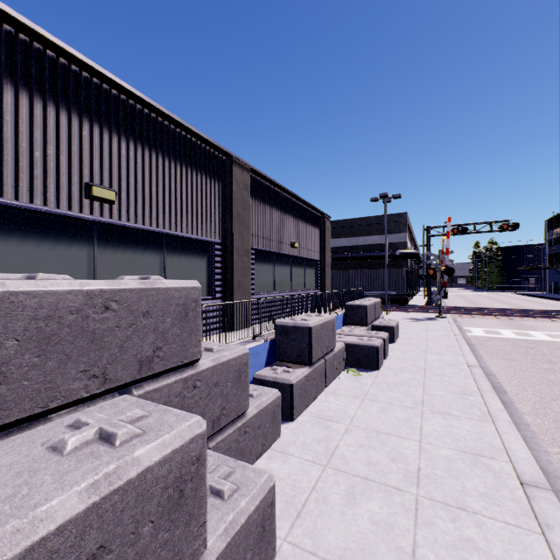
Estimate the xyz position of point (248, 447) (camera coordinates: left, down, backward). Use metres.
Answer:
(0.48, 2.50, -4.18)

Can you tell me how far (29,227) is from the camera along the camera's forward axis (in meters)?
4.18

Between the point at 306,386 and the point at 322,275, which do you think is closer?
the point at 306,386

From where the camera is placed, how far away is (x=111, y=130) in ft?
16.9

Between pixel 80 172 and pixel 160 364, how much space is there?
3.87m

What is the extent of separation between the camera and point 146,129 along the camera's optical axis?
5.80 m

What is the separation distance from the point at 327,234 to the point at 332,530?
13539mm

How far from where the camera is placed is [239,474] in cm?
287

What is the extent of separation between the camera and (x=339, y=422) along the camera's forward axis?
5.59 m

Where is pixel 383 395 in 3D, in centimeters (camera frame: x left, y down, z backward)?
(-256, 284, -690)

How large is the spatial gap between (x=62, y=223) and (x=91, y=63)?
2.69m

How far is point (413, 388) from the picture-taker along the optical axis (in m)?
7.28

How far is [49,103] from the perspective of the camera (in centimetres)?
432

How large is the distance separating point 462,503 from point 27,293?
511cm

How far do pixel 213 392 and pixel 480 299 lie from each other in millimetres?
52546

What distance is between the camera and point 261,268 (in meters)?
9.93

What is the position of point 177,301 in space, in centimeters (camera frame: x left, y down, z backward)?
(112, 23, -304)

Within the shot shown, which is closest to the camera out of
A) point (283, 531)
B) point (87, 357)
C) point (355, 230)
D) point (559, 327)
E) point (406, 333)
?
point (87, 357)

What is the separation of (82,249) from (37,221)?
73cm

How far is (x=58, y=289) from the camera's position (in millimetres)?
2072

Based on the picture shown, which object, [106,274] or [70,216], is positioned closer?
[70,216]

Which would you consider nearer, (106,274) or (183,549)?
(183,549)

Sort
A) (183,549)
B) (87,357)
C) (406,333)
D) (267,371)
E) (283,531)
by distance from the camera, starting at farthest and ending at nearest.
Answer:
(406,333), (267,371), (283,531), (87,357), (183,549)
